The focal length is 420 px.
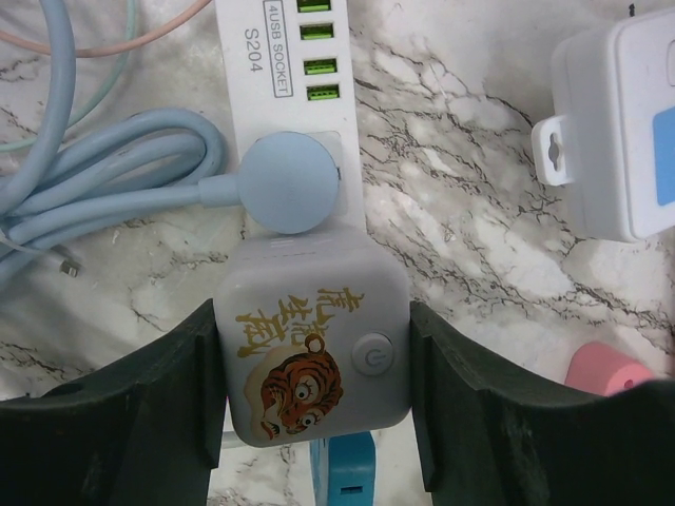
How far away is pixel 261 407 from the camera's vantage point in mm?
119

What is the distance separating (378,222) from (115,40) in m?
0.141

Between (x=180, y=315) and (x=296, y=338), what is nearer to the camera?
(x=296, y=338)

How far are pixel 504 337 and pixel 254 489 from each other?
6.64 inches

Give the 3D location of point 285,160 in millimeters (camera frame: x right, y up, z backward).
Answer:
(-19, 33, -145)

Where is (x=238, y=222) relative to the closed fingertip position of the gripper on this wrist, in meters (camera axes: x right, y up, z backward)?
(-0.042, 0.035, -0.049)

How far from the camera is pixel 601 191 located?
15.4 cm

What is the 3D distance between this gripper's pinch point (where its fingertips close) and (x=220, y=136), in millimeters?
84

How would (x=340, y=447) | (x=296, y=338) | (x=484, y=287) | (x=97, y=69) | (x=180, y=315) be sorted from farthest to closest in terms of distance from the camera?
1. (x=484, y=287)
2. (x=180, y=315)
3. (x=97, y=69)
4. (x=340, y=447)
5. (x=296, y=338)

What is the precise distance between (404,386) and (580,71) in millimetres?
125

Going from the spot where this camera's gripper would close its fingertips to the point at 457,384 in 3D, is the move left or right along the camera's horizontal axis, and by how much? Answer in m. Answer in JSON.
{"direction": "right", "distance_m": 0.031}

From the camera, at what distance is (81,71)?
0.564 ft

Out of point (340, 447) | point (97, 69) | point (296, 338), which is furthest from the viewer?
point (97, 69)

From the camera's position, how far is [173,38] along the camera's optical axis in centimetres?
17.5

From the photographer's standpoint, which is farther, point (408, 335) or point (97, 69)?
point (97, 69)

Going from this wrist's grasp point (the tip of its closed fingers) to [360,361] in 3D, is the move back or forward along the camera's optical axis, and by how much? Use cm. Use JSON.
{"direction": "back", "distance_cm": 2.9}

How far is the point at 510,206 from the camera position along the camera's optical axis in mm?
221

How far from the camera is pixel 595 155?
0.151 meters

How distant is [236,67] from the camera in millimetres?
154

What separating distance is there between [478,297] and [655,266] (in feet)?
0.382

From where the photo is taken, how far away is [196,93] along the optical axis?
0.596ft

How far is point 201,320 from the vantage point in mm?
119

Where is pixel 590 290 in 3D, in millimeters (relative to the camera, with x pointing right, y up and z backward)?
(148, -21, -243)

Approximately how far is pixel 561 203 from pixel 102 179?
0.734 ft

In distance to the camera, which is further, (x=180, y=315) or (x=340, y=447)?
(x=180, y=315)

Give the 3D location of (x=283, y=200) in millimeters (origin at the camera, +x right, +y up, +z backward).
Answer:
(-20, 19, -147)

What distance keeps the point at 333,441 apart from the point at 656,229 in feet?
0.466
